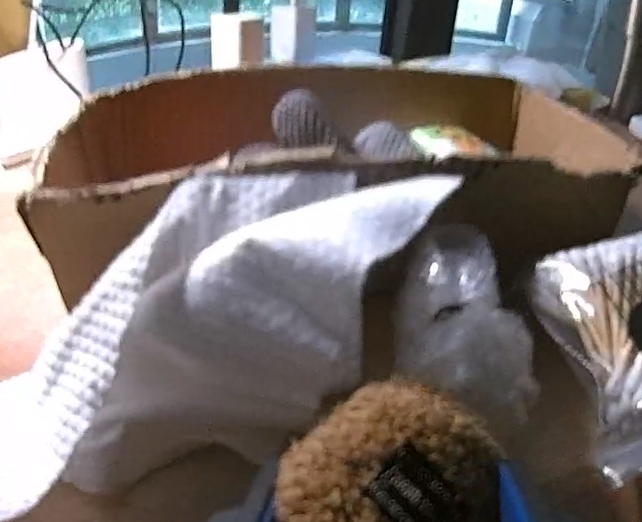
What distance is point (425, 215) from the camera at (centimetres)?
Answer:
13.1 centimetres.
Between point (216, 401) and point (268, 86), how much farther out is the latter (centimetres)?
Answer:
13.2 centimetres.
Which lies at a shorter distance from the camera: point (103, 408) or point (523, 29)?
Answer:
Point (103, 408).
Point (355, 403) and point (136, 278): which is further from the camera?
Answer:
Point (136, 278).
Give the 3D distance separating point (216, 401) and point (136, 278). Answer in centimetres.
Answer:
4.3 centimetres.
